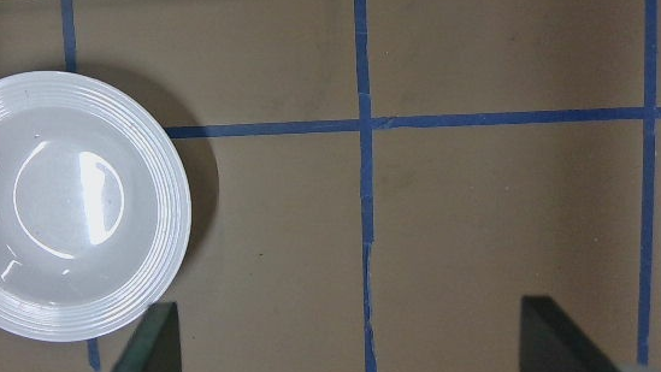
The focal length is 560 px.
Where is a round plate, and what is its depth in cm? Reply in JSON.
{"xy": [54, 194], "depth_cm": 47.7}
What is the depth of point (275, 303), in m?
0.49
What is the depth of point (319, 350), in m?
0.49
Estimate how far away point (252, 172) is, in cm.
47.8
